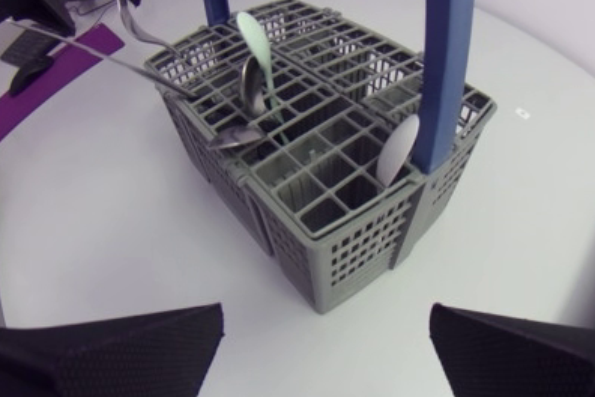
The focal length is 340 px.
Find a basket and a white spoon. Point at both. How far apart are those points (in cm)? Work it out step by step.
Basket: pixel (338, 226), depth ≈ 14.6 cm
White spoon: pixel (398, 145), depth ≈ 13.7 cm
Offset across the image ≈ 4.2 cm
Depth offset = 14.6 − 13.7 = 0.9 cm
Straight-line distance = √(offset across the image² + depth offset²) = √(4.2² + 0.9²) = 4.3 cm
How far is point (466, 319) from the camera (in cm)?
8.2
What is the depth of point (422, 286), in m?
0.252
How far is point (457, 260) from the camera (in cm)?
26.2
